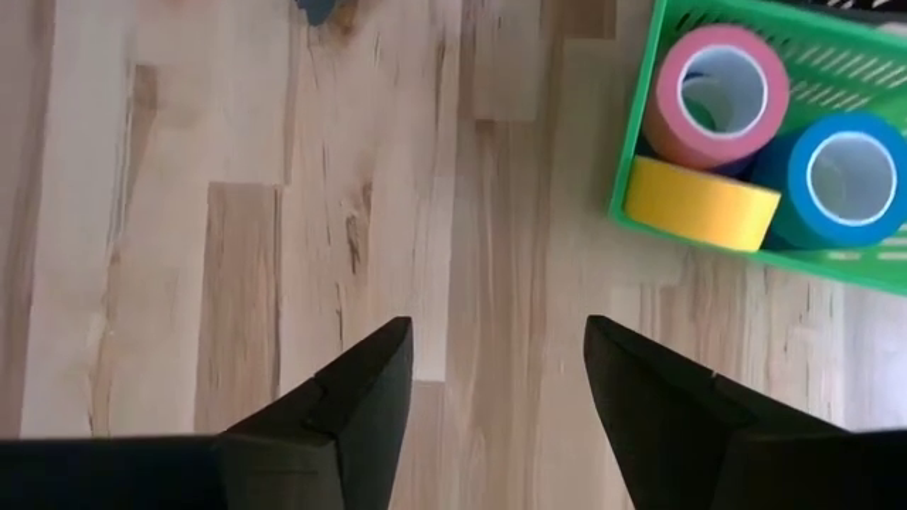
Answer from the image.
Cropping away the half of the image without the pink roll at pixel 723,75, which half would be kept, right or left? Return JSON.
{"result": "right"}
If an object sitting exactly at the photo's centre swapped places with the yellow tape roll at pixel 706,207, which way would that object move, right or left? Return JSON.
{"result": "right"}
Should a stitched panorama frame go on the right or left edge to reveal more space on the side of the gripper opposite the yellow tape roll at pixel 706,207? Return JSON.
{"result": "left"}
